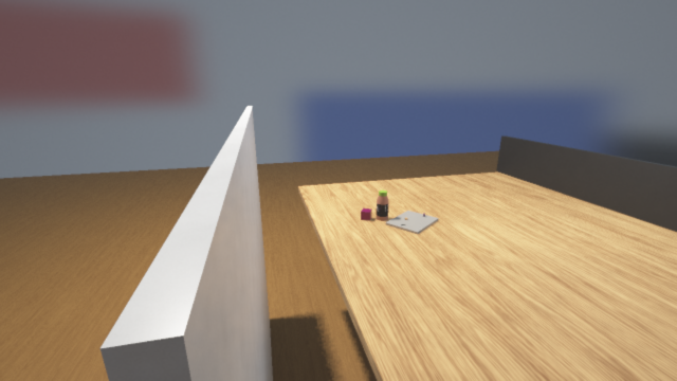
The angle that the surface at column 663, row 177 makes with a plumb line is 0°.
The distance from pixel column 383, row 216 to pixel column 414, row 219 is 4.2 in.
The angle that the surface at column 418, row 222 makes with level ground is 1°.
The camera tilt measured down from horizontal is 17°.
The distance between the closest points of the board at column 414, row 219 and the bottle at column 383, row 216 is 0.7 in.
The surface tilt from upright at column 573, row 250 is 90°.
